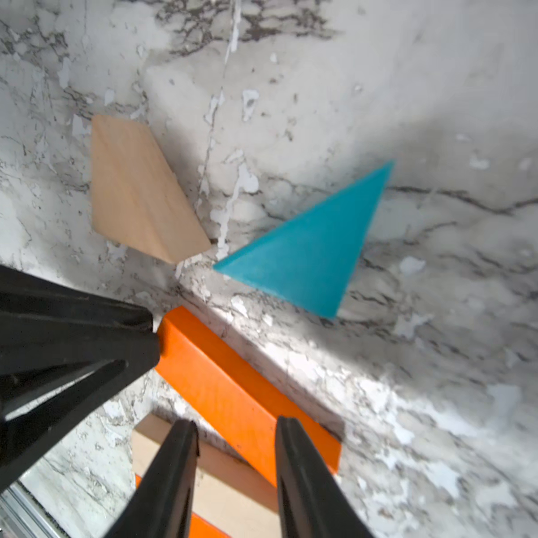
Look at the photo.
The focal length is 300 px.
Follow the gripper's pointing line: does it get within 5 cm of the small tan block at x=140, y=206?
A) No B) Yes
Answer:
A
How far sideways, vertically and forward or back is the teal triangle from the tool tip?
A) right 1.9 cm, down 5.2 cm, forward 1.2 cm B) right 1.9 cm, up 5.2 cm, forward 1.2 cm
Answer:
B
Give the along-axis distance from the fingertip plane to the small orange bar at x=221, y=385.
A) 1.5 cm B) 0.8 cm C) 0.4 cm D) 2.9 cm
Answer:
D
Tell me the sideways distance I'd have to cover to line up with the small orange bar at x=221, y=385.
Answer:
left 0.3 cm
